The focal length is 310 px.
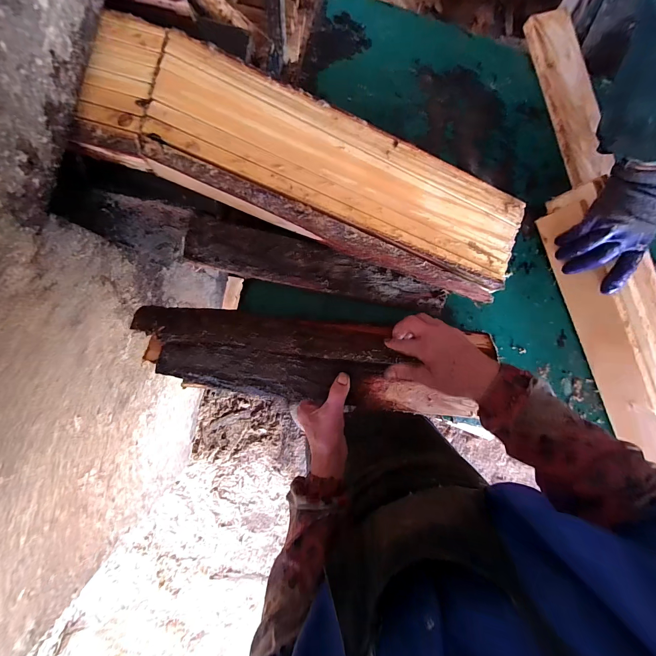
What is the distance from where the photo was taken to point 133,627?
46.84 inches

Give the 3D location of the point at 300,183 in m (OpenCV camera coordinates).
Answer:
(-0.038, -0.196, 0.418)

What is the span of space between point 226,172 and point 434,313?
38.1 centimetres

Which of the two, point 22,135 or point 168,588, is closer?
point 22,135

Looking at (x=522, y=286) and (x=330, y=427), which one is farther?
(x=522, y=286)

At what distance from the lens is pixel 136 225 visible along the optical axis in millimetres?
513

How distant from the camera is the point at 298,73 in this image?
0.513 metres

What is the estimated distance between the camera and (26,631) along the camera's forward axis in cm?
48.0

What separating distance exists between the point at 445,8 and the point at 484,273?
1.281 meters

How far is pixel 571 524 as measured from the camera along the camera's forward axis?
9.96 inches

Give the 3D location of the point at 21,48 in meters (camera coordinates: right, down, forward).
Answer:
(-0.294, -0.269, 0.295)

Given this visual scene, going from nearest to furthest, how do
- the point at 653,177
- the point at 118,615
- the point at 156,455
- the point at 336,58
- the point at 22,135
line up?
1. the point at 22,135
2. the point at 653,177
3. the point at 336,58
4. the point at 156,455
5. the point at 118,615

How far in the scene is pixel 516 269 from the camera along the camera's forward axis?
0.541 metres

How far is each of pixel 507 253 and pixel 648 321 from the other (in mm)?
244

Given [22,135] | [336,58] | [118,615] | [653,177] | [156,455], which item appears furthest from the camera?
[118,615]

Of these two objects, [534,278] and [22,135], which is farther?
[534,278]

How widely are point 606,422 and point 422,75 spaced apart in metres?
0.688

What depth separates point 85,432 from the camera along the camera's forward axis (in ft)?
1.740

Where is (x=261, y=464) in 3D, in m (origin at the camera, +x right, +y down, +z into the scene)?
(-0.281, 0.576, 1.297)

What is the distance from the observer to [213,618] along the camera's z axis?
1.246m

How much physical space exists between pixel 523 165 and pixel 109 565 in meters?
1.825

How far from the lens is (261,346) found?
44.6cm

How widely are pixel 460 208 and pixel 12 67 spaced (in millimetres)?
528
